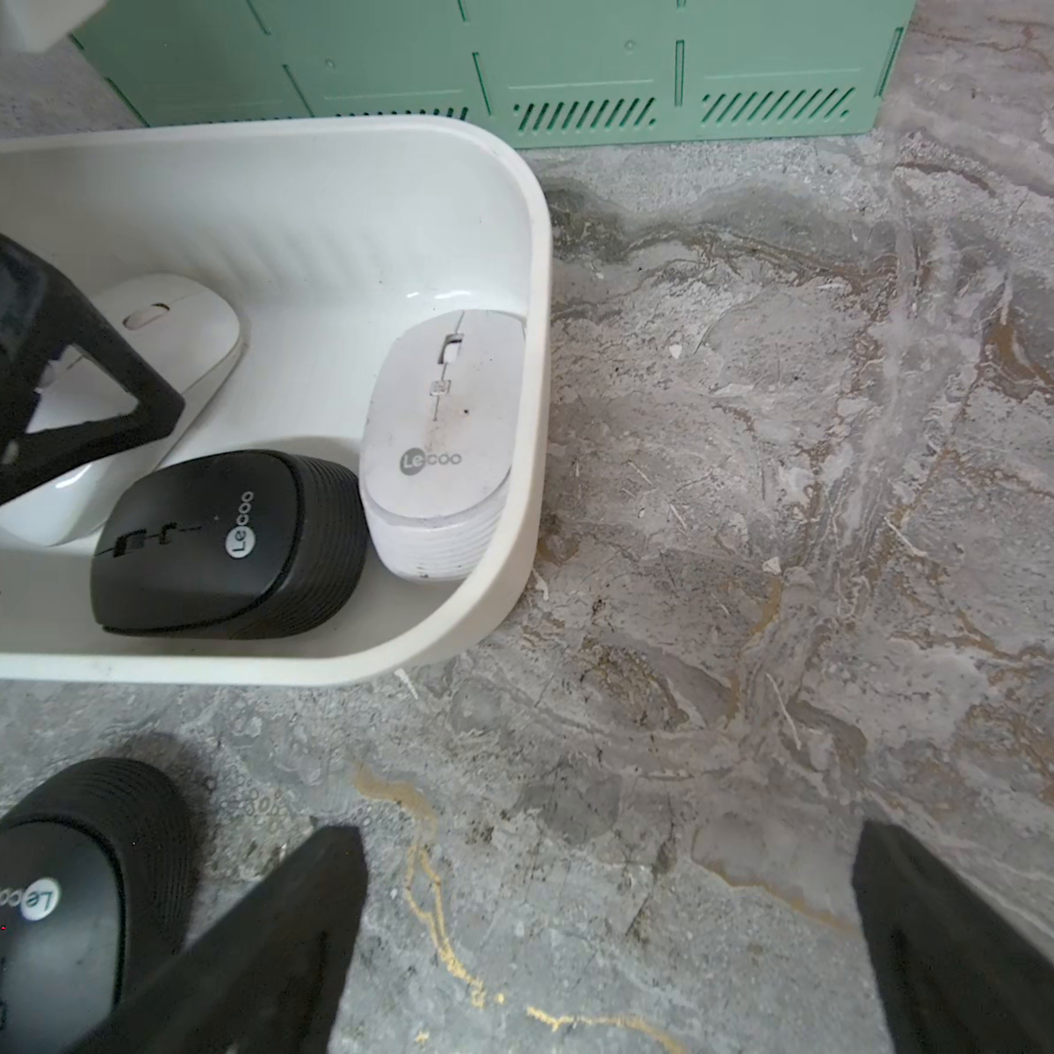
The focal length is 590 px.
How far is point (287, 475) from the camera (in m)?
0.193
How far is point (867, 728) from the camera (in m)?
0.186
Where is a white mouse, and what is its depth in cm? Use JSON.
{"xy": [446, 389], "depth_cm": 20.0}
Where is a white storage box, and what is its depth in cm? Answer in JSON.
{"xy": [352, 225], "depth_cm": 22.5}
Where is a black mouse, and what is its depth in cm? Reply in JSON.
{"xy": [71, 906], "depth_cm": 16.3}
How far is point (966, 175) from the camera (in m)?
0.245
